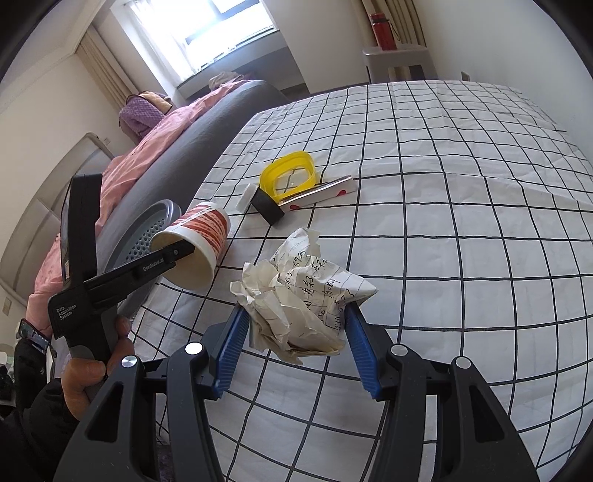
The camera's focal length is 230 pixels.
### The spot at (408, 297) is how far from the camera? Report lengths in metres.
Approx. 0.148 meters

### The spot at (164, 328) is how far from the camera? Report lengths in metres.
Approx. 0.222 meters

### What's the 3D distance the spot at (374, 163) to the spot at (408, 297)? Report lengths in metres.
Approx. 0.163 meters

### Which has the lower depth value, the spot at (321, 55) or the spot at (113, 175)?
The spot at (113, 175)

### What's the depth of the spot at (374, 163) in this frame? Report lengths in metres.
Approx. 0.241 meters

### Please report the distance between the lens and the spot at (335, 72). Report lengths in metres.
Approx. 1.468 meters

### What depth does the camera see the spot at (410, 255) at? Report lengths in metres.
Approx. 0.166 meters

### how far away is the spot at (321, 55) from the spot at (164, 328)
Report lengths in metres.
Approx. 2.047 meters

